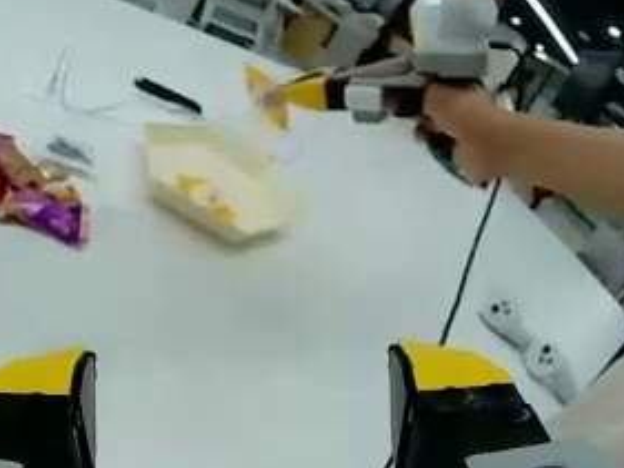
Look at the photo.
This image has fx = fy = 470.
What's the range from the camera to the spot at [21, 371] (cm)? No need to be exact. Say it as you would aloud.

Nine centimetres

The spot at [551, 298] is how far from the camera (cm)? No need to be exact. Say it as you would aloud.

One hundred seven centimetres

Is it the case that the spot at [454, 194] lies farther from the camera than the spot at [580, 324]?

Yes

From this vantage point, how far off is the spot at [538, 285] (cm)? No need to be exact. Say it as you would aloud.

One hundred nine centimetres

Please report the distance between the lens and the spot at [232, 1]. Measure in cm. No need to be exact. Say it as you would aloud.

Two hundred eighty-six centimetres

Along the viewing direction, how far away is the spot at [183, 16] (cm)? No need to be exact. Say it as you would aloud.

Two hundred seventy centimetres

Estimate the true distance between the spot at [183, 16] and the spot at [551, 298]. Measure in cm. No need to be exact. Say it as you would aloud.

Two hundred sixty-six centimetres

